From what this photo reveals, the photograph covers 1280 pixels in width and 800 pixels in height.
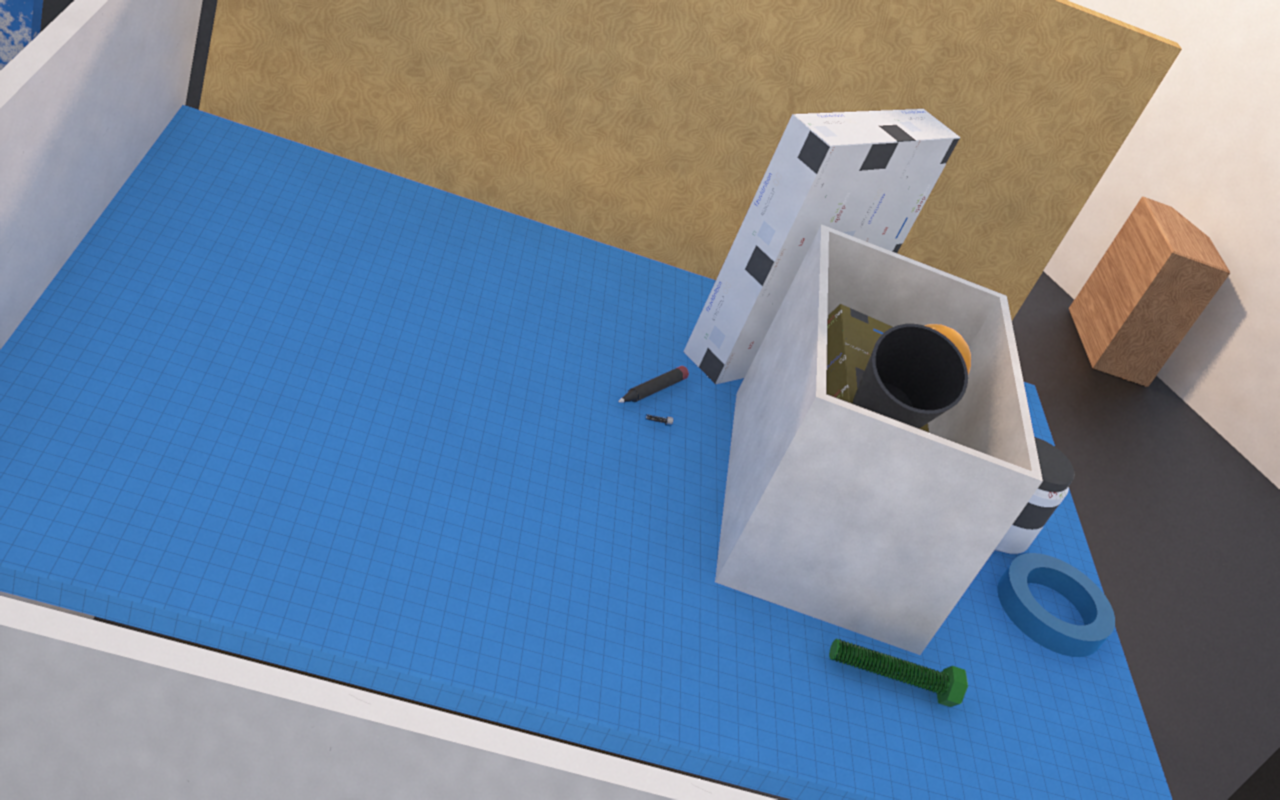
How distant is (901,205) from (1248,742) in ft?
5.832

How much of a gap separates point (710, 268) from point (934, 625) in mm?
740

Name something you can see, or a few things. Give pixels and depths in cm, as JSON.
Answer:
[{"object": "cup", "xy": [912, 375], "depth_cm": 122.8}, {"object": "bolt", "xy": [904, 671], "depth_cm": 117.4}]

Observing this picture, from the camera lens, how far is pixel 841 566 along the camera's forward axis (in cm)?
118.2

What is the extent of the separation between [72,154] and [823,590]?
2.462 feet

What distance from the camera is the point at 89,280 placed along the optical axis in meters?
1.233

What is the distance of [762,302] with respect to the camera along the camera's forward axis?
139.9cm

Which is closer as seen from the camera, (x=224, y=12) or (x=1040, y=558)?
(x=1040, y=558)

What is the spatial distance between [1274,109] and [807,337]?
2.792m

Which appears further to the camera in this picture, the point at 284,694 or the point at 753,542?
the point at 753,542

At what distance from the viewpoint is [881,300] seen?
4.462ft

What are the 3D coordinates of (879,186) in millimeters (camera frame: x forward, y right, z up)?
(1386, 245, 218)

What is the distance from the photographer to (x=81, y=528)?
39.88 inches

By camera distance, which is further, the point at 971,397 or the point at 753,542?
the point at 971,397

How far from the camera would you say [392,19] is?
5.360ft

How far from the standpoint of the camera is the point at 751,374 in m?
1.409

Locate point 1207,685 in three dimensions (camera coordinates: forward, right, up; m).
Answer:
(2.774, 1.160, -0.584)

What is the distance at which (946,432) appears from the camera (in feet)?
4.435
